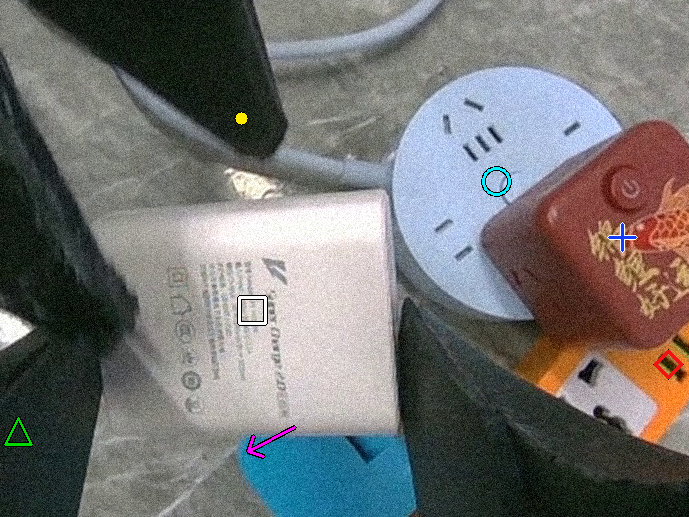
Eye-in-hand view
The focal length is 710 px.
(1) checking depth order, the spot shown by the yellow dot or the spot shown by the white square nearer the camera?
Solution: the spot shown by the white square
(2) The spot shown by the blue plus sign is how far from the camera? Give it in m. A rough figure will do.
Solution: ~0.22 m
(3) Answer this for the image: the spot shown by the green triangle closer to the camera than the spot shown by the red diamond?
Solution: yes
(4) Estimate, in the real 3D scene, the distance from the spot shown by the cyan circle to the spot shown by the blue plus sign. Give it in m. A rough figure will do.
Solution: ~0.07 m
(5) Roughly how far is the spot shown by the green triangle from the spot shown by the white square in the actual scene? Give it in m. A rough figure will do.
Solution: ~0.05 m
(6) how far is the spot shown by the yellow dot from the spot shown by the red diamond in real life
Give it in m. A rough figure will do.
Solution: ~0.20 m
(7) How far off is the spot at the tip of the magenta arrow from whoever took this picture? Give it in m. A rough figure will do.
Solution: ~0.27 m
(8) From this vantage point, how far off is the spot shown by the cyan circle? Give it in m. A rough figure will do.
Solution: ~0.28 m
